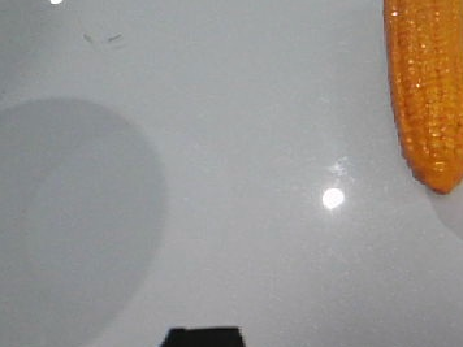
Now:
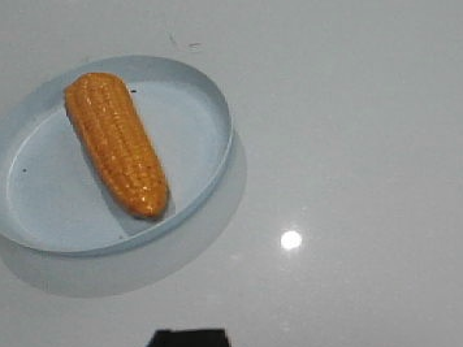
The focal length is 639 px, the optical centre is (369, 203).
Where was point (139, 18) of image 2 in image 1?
[48, 22]
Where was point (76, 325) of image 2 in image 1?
out of view
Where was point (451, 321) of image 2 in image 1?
out of view
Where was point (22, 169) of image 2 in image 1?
out of view
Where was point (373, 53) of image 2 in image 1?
out of view
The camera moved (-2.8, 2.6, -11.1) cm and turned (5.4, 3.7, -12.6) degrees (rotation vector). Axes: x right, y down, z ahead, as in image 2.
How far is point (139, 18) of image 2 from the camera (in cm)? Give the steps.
Match in image 1: (48, 22)
Lens distortion: small
Without the rotation = (48, 22) rotated by (-5.4, -3.7, 12.6) degrees = (46, 10)
Disparity in x = 46 - 139 = -93 px
Pixels from centre = 46 - 369 = -323 px
Depth = (focal length * move right - pixels from centre * move ahead) / disparity = (639 * (-2.8) - (-323) * (-11.1)) / (-93) = (-1789.2 - 3585.3) / (-93) = -5374.5 / (-93) = 57.8 cm
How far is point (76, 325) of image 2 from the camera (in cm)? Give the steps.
Match in image 1: out of view, so can't triangulate
Depth: about 40.6 cm
